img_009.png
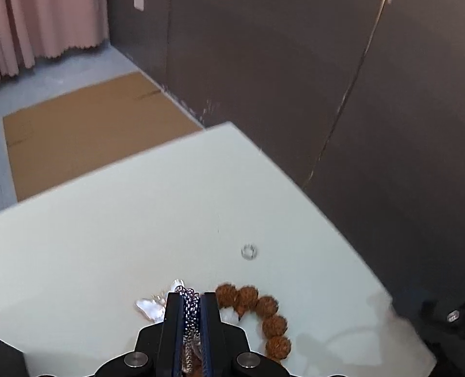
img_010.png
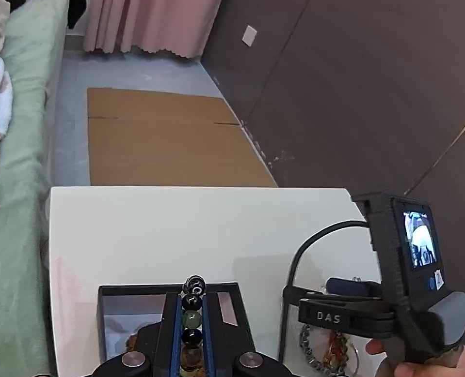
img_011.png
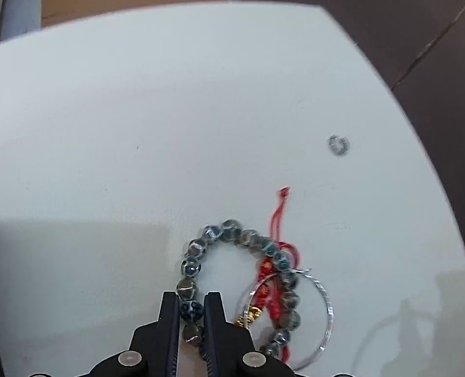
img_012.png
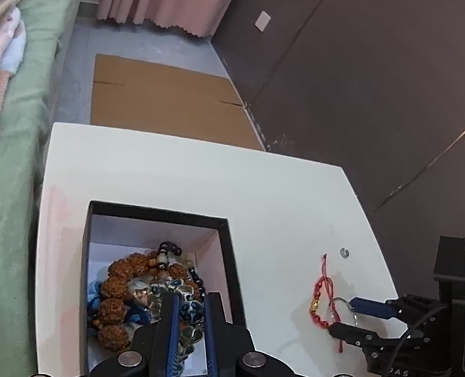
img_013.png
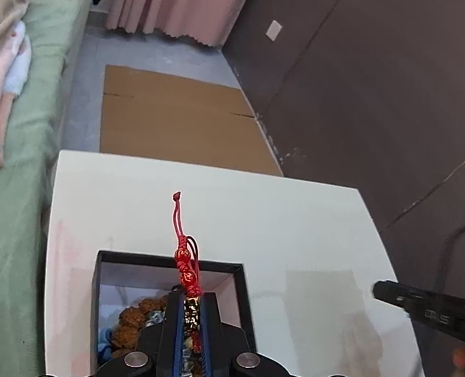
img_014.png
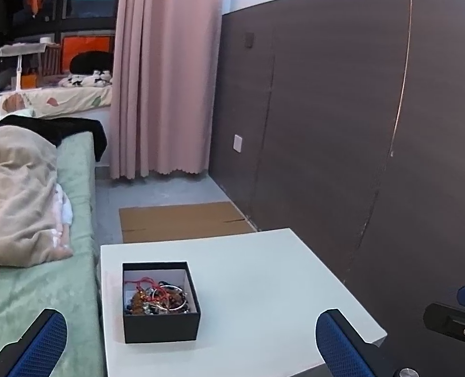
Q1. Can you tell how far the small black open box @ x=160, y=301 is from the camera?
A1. 16.1 inches

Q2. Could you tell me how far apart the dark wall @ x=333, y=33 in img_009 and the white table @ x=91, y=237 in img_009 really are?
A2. 23.4 inches

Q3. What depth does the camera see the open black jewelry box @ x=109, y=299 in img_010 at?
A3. 7.3 inches

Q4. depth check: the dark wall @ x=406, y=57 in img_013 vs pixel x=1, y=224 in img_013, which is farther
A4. the dark wall @ x=406, y=57 in img_013

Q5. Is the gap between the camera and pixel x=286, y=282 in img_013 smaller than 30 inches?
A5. yes

